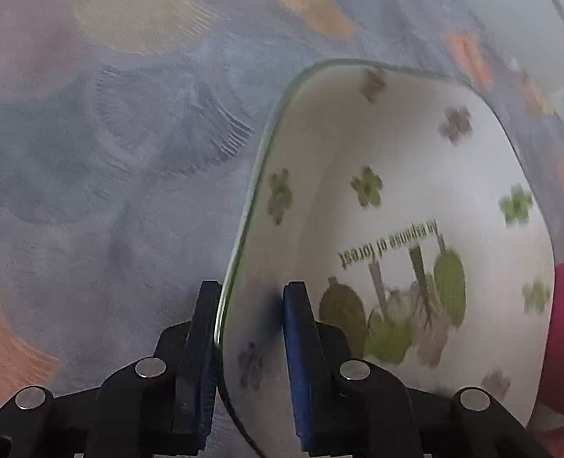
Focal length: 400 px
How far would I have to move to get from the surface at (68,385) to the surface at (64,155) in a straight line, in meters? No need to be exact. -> Approximately 0.07 m
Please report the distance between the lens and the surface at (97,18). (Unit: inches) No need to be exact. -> Approximately 5 in
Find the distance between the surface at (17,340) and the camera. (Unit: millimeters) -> Approximately 95 mm
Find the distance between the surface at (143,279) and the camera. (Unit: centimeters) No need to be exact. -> Approximately 12 cm
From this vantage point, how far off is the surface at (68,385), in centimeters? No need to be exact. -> Approximately 10 cm
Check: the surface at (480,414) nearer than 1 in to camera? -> No
